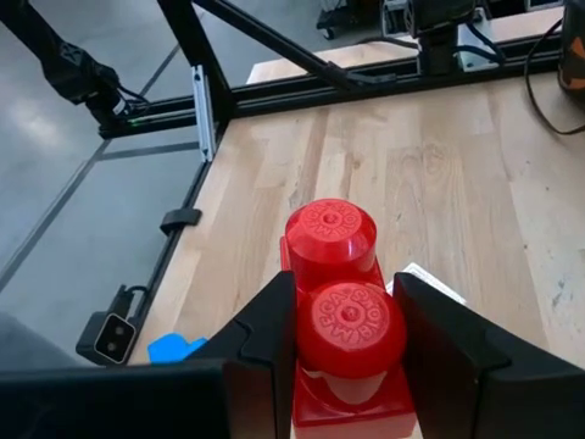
<question>what depth is the spot at pixel (334,253) at
a: 5.5 centimetres b: 10.8 centimetres</question>
<answer>b</answer>
<question>How far do you reckon the spot at pixel (334,253) is from the spot at pixel (547,306)?
a: 32.7 centimetres b: 18.9 centimetres</question>
<answer>a</answer>
<question>Of the spot at pixel (574,83) and the spot at pixel (199,134), which lies nearer to the camera?
a: the spot at pixel (199,134) b: the spot at pixel (574,83)</question>
<answer>b</answer>
